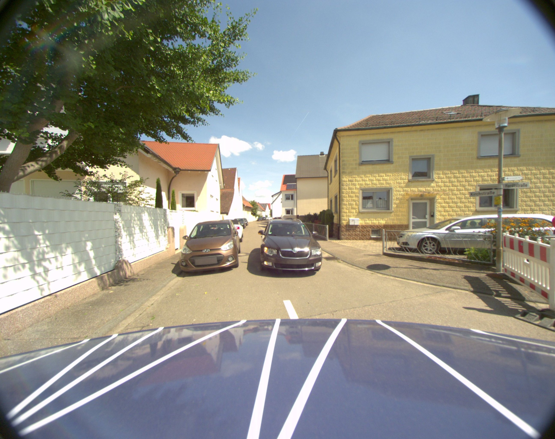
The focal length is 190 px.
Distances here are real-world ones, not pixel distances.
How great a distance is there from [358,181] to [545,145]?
30.7 ft

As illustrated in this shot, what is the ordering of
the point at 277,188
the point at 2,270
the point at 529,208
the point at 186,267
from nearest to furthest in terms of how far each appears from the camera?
1. the point at 2,270
2. the point at 186,267
3. the point at 529,208
4. the point at 277,188

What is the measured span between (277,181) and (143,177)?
101 feet

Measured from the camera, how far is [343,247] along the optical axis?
10585 mm

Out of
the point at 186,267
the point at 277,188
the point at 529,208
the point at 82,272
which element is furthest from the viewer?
the point at 277,188

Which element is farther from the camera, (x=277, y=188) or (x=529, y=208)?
(x=277, y=188)

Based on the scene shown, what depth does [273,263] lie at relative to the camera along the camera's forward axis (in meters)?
5.10

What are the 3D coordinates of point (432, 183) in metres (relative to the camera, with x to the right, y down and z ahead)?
(8.76, -2.19, 11.11)

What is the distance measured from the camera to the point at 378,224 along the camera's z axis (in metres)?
11.7

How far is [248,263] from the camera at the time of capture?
7.20 m

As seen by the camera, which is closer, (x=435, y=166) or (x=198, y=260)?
(x=198, y=260)

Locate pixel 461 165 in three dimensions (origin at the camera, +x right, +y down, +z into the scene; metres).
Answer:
(10.17, -3.13, 10.82)

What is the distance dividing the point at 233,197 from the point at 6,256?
28.6 meters

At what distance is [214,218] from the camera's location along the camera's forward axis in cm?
1847

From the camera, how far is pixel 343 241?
11951 mm

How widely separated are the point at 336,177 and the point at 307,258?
10780 millimetres

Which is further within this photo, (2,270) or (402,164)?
(402,164)

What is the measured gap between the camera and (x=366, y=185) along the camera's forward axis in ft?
38.3

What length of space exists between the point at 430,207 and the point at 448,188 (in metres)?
1.31

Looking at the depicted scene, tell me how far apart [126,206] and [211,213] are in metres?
7.61

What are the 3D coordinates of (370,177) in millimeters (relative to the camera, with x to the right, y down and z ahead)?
(5505, -2639, 11634)

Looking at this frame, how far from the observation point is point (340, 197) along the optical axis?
39.8 feet

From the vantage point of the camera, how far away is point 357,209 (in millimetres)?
11817
